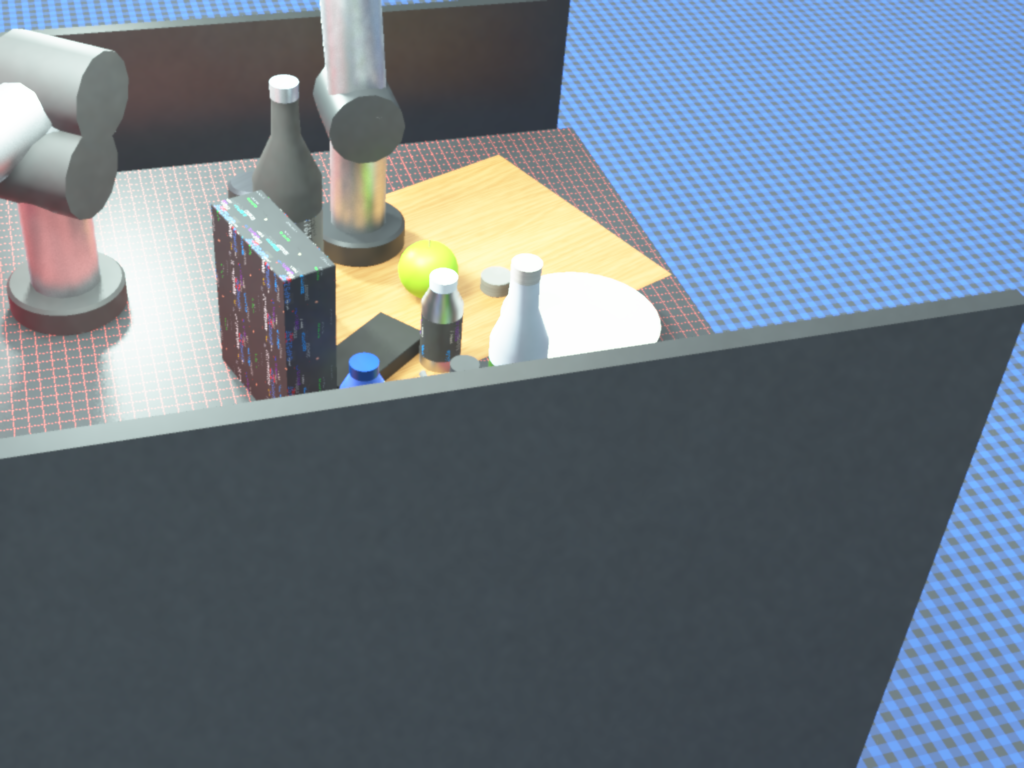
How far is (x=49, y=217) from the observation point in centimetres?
153.0

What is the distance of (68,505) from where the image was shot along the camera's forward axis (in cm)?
96.0

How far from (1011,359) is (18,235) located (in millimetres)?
1860

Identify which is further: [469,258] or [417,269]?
[469,258]

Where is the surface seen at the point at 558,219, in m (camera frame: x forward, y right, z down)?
(1.864, 0.061, -0.217)

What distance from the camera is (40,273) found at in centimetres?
158.1

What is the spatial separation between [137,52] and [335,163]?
38.0 cm

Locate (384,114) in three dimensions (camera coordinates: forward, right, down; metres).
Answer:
(1.629, -0.147, -0.311)

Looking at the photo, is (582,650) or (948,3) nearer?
(582,650)

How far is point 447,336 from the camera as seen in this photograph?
1.566m

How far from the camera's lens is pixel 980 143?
339.3cm

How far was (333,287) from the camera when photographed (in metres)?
1.405

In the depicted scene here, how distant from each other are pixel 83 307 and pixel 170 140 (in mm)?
454

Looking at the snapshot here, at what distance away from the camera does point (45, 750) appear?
1.109 m

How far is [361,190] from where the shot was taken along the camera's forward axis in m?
1.702

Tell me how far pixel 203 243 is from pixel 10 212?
0.253m

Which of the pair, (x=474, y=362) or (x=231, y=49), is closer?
(x=474, y=362)
